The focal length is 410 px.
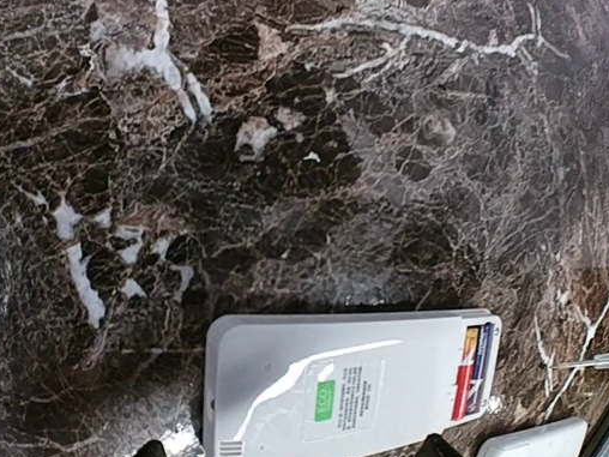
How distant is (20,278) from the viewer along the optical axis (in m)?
0.101

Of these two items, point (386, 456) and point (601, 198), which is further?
point (601, 198)

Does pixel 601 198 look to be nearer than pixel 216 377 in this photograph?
No

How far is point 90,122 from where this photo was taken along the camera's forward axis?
111 millimetres

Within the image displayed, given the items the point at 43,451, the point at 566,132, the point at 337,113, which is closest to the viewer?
the point at 43,451

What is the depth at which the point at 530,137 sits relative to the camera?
0.210 m

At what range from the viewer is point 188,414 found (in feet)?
0.410

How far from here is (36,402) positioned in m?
0.102

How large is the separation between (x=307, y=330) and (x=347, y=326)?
0.015m

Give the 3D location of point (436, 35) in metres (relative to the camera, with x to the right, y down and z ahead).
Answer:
(0.064, -0.092, 0.176)

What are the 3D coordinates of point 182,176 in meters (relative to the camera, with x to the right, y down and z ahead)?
(-0.038, -0.016, 0.124)

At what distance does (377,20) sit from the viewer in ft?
0.522

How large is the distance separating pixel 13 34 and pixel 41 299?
0.276 ft

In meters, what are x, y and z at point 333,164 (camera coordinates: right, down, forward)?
(0.011, -0.023, 0.149)

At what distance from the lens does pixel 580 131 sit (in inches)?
9.64

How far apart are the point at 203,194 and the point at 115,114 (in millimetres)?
38

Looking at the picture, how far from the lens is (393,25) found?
0.535 ft

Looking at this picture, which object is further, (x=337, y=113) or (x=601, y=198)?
(x=601, y=198)

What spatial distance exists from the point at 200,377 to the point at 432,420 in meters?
0.097

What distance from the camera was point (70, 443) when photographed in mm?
106

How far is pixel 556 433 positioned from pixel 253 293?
0.228 meters

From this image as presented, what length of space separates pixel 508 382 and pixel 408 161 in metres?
0.143

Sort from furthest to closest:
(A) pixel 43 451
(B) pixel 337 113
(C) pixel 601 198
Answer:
(C) pixel 601 198 > (B) pixel 337 113 > (A) pixel 43 451
